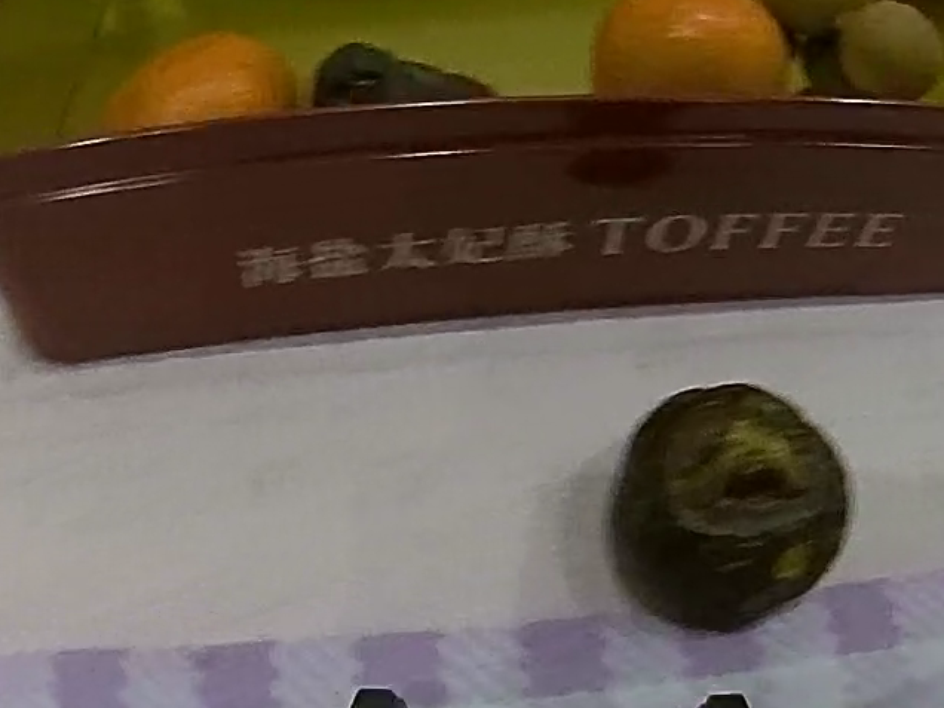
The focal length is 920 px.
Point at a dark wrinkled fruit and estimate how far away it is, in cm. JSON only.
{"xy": [731, 506], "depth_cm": 13.1}
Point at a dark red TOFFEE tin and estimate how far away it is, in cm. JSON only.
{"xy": [542, 261], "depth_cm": 15.9}
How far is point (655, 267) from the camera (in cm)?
16.4
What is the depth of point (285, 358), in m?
0.163
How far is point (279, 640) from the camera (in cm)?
13.8
